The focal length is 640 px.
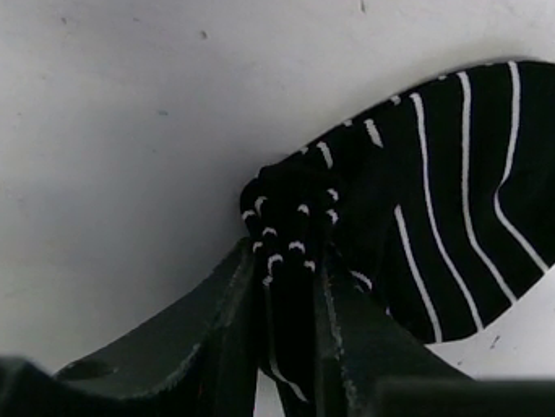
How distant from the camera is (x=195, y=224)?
0.14 meters

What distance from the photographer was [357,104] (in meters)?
0.15

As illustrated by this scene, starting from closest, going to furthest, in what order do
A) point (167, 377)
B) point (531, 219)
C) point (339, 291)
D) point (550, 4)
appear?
point (167, 377), point (339, 291), point (550, 4), point (531, 219)

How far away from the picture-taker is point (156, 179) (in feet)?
0.44

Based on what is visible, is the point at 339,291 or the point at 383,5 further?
the point at 383,5

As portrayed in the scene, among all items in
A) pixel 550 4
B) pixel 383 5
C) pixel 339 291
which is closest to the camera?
pixel 339 291

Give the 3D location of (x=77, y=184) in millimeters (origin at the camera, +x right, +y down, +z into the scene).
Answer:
(-39, -5, 126)

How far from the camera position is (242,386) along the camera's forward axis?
0.347ft

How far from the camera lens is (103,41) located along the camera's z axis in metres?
0.11

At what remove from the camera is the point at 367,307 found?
4.00 inches

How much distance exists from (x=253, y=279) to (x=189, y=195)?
0.092 feet

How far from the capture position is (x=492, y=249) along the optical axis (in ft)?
0.58

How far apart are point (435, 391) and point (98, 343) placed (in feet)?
0.42

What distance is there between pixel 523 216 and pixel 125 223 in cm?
10.9

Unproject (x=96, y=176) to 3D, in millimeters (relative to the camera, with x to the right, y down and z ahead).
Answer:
(-36, -7, 127)

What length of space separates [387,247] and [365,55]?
1.97 inches

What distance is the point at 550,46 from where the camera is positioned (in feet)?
0.53

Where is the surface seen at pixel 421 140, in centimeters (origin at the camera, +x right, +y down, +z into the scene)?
(3.5, -1.7, 15.2)

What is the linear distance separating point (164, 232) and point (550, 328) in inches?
6.80

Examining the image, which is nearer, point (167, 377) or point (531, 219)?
point (167, 377)

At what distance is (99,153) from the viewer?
0.409ft

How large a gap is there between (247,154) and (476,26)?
2.50 inches

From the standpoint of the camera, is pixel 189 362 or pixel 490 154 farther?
pixel 490 154
